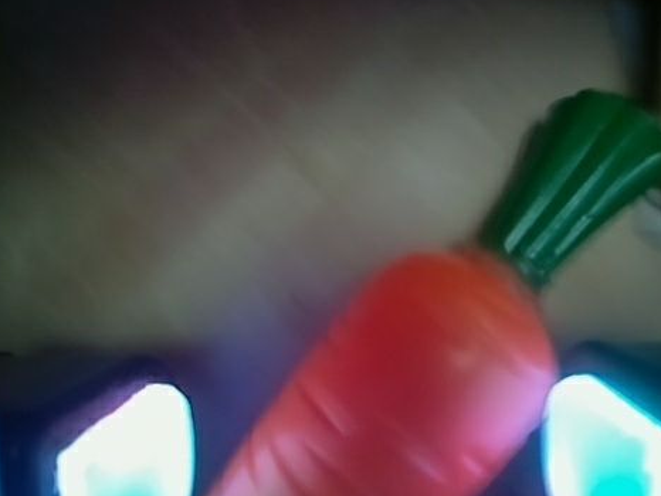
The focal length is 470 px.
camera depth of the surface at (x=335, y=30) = 8 centimetres
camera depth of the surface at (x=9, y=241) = 8 centimetres
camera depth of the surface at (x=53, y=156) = 8 centimetres
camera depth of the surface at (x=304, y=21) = 8 centimetres
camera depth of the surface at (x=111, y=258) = 8 centimetres
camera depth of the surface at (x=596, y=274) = 8 centimetres
